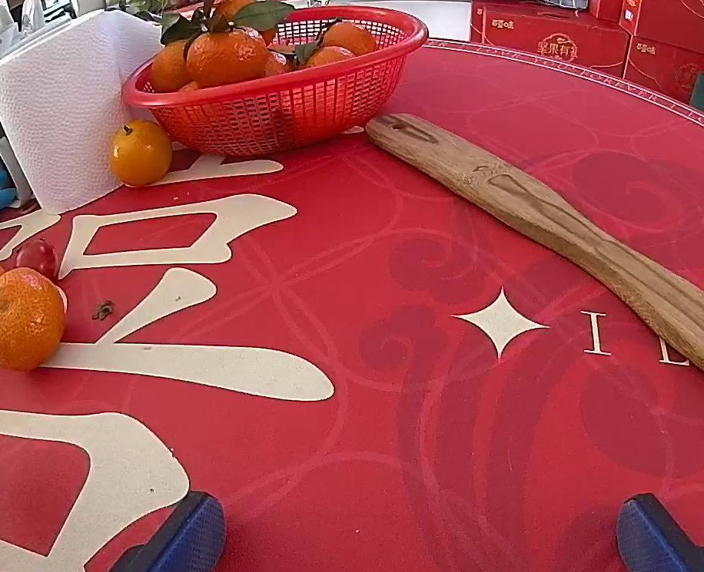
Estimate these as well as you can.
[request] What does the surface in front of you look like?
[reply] A red tabletop with cream-coloured lettering
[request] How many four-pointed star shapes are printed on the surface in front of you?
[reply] One
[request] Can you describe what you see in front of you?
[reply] A red surface with large cream characters and a four-pointed star is in front of me. A plastic basket of orange citrus fruit sits towards the back beside something white and paper-like, with more fruit on the left and a long wooden tool on the right. Red boxes are stacked in the background.
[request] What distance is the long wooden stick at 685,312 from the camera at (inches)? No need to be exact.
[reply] 5 in
